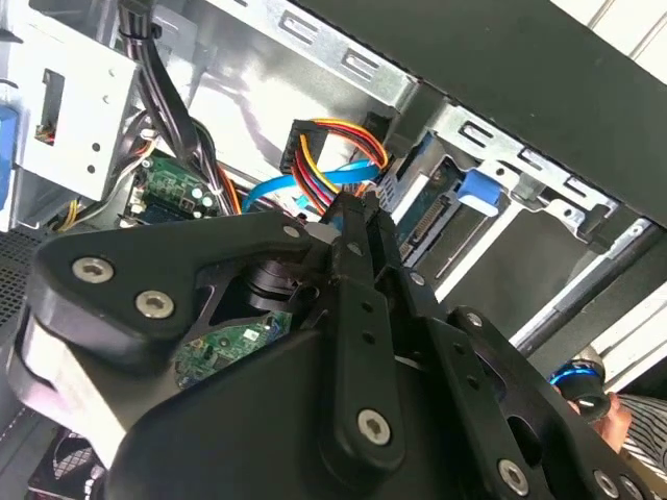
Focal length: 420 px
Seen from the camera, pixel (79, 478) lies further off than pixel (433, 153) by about 141 mm.
